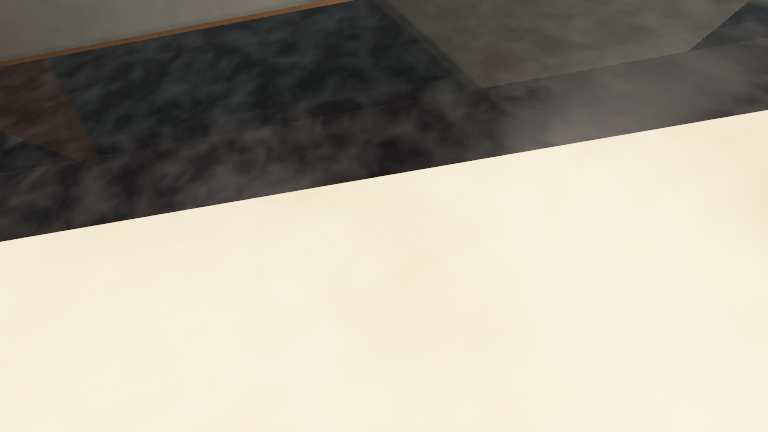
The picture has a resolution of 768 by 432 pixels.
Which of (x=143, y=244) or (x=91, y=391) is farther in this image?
(x=143, y=244)

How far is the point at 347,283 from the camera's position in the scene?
0.722 ft

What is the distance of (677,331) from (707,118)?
0.230 m

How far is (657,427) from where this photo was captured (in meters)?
0.160

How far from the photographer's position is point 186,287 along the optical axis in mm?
233

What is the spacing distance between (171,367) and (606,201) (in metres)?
0.332

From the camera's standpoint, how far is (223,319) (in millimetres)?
216

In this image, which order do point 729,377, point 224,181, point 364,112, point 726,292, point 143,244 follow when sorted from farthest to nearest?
point 364,112 → point 224,181 → point 143,244 → point 726,292 → point 729,377

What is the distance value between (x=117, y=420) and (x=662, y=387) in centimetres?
32.4

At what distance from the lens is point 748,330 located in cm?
17.8

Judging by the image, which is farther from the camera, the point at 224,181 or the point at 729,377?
the point at 224,181

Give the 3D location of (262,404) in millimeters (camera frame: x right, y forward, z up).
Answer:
(-74, 186, -115)

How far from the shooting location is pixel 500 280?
0.209 metres

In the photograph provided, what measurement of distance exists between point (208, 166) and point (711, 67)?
0.540m

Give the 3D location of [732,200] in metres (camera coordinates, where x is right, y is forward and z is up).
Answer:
(0.252, 0.220, 0.011)

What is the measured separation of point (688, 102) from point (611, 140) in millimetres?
120

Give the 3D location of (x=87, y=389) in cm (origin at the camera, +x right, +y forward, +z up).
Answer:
(-19.7, 20.2, -11.5)

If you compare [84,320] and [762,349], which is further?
[84,320]

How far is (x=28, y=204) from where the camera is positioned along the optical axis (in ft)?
1.069

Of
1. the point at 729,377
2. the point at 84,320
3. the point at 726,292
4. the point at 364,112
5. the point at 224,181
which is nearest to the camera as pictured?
the point at 729,377

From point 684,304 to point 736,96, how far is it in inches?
9.99

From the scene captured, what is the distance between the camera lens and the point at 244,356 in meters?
0.202

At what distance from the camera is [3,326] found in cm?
23.3
